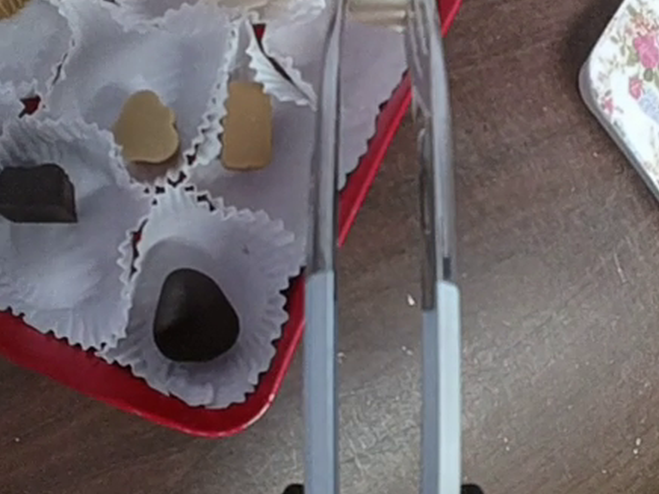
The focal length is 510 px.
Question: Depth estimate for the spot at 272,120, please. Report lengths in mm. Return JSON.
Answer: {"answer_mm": 183}

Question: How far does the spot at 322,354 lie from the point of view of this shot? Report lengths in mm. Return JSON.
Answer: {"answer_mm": 78}

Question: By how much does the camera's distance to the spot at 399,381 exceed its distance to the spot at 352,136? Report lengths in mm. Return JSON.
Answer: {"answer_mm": 46}

